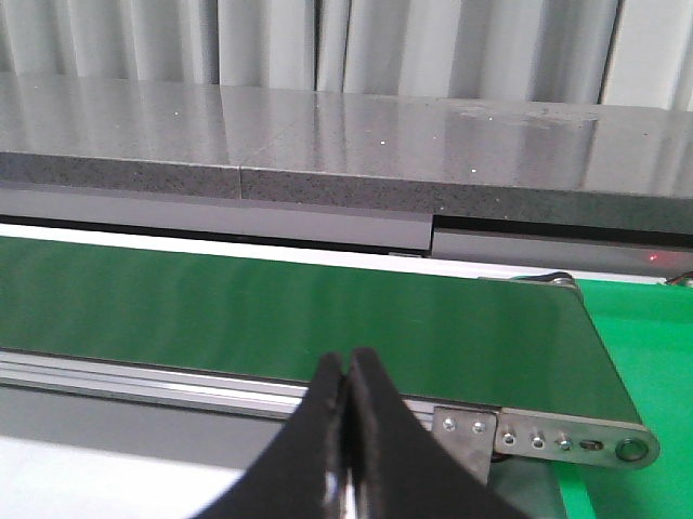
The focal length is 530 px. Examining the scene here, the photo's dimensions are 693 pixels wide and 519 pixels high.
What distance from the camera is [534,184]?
0.58 m

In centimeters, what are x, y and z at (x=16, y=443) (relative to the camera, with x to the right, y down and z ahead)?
(-20.9, 12.6, 34.5)

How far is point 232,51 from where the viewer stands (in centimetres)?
120.6

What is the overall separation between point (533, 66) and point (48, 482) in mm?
1109

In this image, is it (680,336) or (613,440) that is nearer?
(613,440)

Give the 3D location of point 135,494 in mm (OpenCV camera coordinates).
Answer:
(-121, 145, 314)

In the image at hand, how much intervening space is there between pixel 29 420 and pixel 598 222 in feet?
1.78

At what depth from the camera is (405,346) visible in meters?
0.34

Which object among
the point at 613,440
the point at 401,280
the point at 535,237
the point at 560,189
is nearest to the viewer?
the point at 613,440

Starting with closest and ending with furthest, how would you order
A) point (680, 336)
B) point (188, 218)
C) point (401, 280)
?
point (401, 280) < point (680, 336) < point (188, 218)

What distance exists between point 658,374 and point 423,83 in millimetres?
887

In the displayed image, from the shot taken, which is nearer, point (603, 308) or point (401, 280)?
point (401, 280)

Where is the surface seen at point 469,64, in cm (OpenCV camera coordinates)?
(27.6, -40.0, 117.1)

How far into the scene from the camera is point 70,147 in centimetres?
65.3

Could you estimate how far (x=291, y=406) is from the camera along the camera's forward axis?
306 mm

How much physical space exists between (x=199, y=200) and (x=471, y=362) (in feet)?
1.36

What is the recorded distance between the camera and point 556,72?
115.1 centimetres

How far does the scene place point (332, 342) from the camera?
0.34m

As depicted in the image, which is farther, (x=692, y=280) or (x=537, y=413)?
(x=692, y=280)

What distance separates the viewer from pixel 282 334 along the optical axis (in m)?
0.35

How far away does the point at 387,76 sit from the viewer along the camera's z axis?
121.0cm

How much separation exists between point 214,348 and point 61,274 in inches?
6.60

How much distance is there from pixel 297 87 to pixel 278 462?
3.936ft
